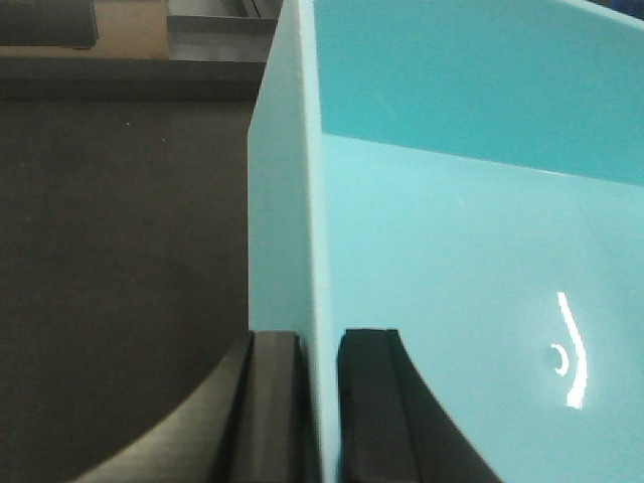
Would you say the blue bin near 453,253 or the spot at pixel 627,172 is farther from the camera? spot at pixel 627,172
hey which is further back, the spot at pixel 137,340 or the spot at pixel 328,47 spot at pixel 137,340
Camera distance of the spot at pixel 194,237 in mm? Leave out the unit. 670
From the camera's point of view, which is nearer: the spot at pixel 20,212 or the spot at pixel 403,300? spot at pixel 403,300
